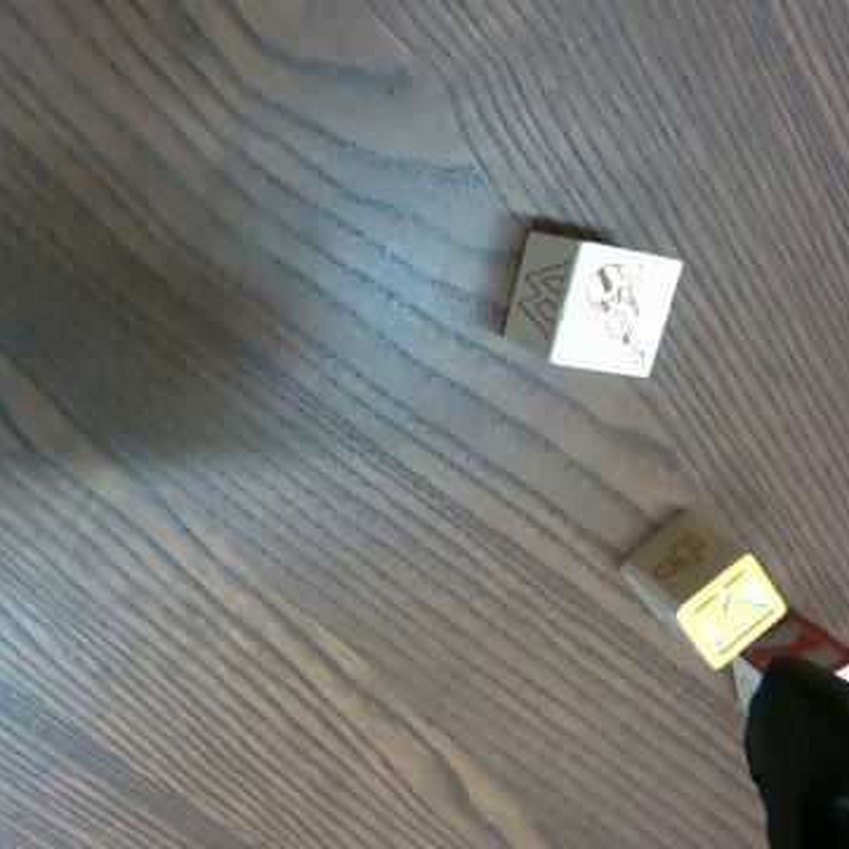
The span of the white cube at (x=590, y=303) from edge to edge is 3.8 cm.
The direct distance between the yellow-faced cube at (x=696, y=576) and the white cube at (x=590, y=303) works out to 9.7 cm.
